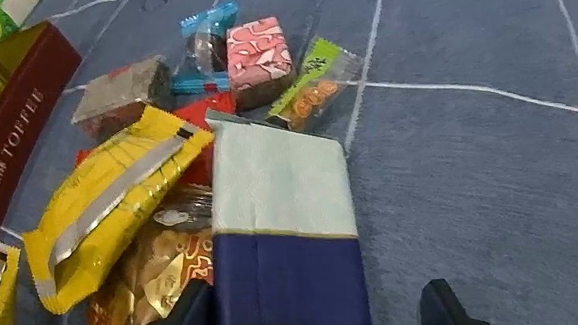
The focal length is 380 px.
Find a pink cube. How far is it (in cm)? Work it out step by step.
Pixel: (260, 64)
Opposite edges: (228, 71), (290, 55)
Span in the image = sqrt((290 - 228)^2 + (71 - 55)^2) = 64 px
Physical span: about 3.2 cm
Distance = focal length * physical span / span in the image = 380 * 3.2 / 64 = 19.0 cm
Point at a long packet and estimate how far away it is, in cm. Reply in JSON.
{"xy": [94, 215], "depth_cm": 13.3}
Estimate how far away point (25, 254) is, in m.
0.187
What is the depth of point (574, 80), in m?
0.163
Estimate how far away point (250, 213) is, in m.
0.126
